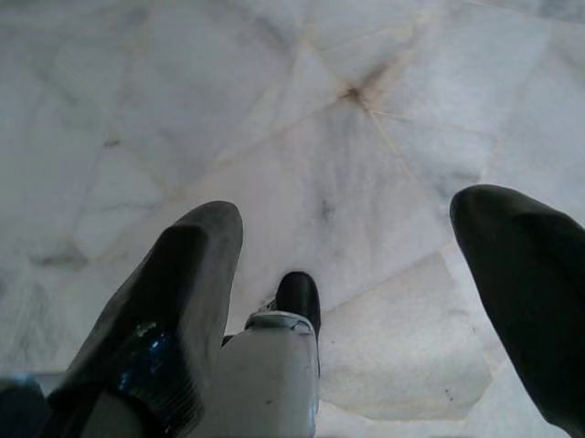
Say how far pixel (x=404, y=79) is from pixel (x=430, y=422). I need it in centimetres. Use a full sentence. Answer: Taking depth into account, pixel (x=404, y=79) and pixel (x=430, y=422) are 58.2 cm apart.
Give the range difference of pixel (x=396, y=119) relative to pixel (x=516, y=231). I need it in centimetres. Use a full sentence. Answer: The additional distance from the camera to pixel (x=396, y=119), beyond pixel (x=516, y=231), is 57.1 cm.
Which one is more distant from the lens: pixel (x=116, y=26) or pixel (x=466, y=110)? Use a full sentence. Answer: For pixel (x=116, y=26) versus pixel (x=466, y=110), the deeper object is pixel (x=116, y=26).
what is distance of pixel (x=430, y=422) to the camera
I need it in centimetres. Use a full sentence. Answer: From the viewpoint of this photo, pixel (x=430, y=422) is 59.6 cm away.
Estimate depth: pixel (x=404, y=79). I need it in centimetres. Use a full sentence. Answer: The distance from the camera to pixel (x=404, y=79) comes out to 64.8 cm.
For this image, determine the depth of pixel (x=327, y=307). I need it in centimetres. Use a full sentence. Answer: The distance from the camera to pixel (x=327, y=307) is 62.8 cm.
